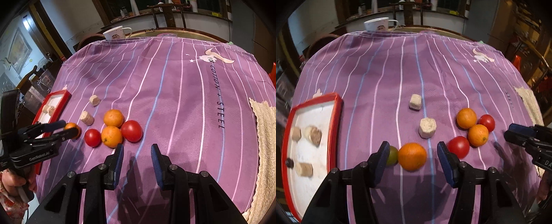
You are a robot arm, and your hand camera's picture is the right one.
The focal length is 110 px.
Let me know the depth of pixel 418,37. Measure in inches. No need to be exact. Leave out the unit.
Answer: 13
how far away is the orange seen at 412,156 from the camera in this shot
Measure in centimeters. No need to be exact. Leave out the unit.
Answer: 11
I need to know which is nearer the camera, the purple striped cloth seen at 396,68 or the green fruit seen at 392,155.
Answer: green fruit
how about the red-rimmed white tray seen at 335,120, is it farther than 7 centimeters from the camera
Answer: yep
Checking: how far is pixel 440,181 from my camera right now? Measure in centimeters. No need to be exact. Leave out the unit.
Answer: 12
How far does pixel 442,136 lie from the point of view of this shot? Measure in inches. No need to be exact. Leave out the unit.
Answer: 6
